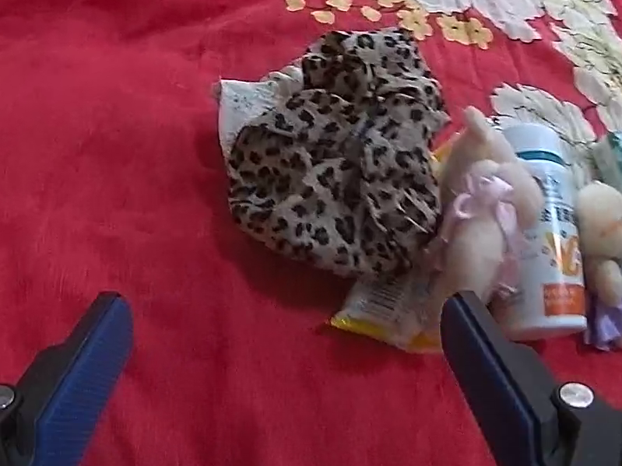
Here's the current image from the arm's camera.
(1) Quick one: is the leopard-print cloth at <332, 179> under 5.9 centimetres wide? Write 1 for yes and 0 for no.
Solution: 0
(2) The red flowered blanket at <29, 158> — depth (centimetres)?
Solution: 20.4 centimetres
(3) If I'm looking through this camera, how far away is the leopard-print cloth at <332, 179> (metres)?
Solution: 0.183 metres
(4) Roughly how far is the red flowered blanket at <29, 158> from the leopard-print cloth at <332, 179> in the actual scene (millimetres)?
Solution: 142 millimetres
